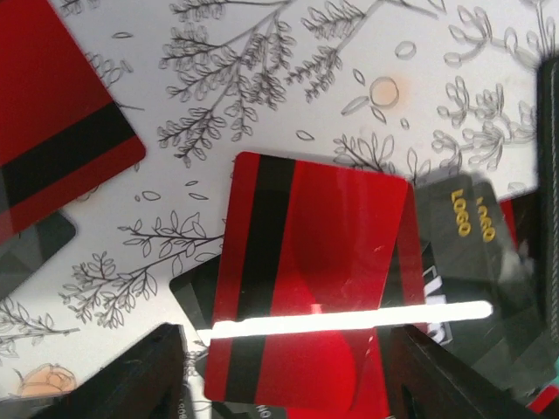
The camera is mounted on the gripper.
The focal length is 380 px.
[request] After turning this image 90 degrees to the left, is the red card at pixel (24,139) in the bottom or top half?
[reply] bottom
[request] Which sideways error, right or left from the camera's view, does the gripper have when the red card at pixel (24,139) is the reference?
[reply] right
